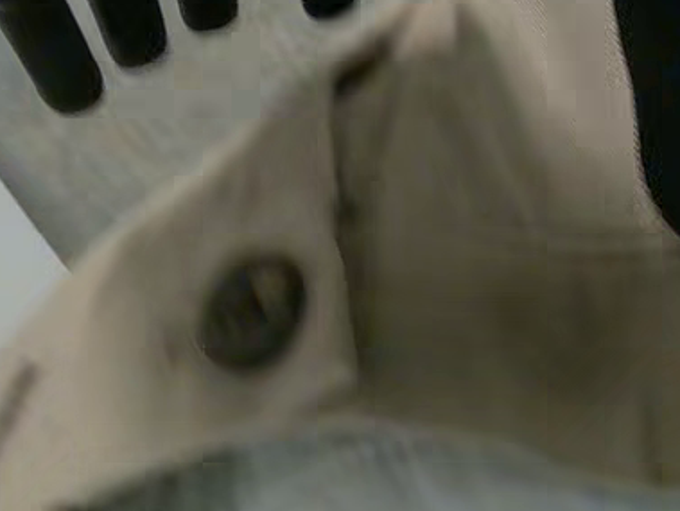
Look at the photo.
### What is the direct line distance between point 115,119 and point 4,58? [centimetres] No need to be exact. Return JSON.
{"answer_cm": 10}

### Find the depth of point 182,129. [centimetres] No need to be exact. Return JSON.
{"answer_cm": 56}

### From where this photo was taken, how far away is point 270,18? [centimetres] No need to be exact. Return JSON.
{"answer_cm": 54}

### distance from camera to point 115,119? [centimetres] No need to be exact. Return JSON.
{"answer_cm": 56}

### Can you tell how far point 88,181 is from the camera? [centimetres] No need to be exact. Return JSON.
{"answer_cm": 57}

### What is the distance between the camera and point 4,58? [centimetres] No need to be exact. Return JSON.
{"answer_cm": 53}

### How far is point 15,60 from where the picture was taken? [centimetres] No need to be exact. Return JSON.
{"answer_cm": 54}

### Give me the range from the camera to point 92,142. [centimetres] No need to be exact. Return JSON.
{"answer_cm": 56}

